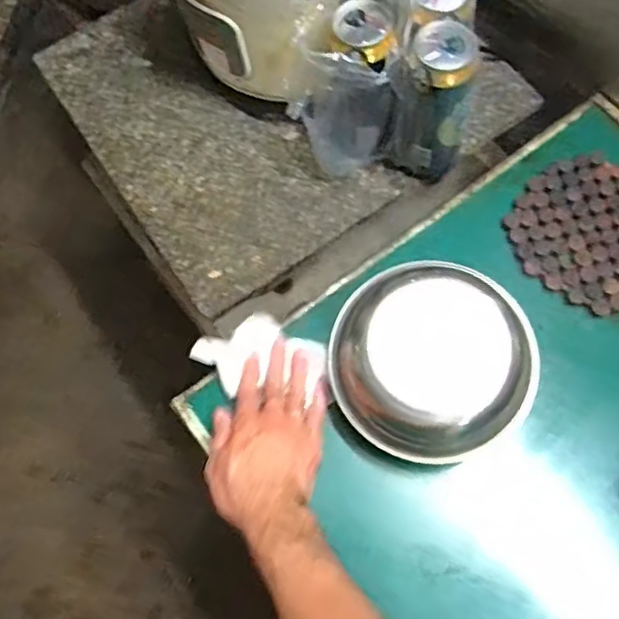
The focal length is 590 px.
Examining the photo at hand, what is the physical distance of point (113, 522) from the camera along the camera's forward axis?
147.4cm

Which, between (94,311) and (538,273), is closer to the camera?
(538,273)

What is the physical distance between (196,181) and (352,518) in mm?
432

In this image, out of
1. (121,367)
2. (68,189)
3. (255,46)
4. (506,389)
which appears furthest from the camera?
(68,189)

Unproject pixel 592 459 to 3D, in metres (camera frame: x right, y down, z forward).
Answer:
(0.268, 0.142, 0.547)

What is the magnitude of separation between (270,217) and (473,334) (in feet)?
0.980

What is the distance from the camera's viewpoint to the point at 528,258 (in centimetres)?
61.6

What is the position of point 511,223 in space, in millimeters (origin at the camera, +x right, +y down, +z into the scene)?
(218, -92, 633)

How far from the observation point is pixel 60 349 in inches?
64.44

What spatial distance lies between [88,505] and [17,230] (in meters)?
0.967

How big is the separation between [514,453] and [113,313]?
1252mm

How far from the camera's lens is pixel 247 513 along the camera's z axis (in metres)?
0.472

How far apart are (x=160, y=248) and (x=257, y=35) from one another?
0.827 ft

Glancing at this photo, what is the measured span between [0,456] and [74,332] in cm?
36.4

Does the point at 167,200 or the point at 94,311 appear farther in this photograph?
the point at 94,311

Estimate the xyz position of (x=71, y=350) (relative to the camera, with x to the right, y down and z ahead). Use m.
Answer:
(-0.638, 0.112, 1.629)

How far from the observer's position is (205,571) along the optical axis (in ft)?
4.612

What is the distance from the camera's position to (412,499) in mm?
543

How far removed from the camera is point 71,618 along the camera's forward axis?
145.3cm

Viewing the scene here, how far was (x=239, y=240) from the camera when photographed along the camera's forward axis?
0.688 metres

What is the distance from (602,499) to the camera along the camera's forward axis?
1.771 feet

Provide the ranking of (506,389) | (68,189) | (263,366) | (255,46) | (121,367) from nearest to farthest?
(506,389) → (263,366) → (255,46) → (121,367) → (68,189)

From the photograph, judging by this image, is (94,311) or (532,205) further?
(94,311)
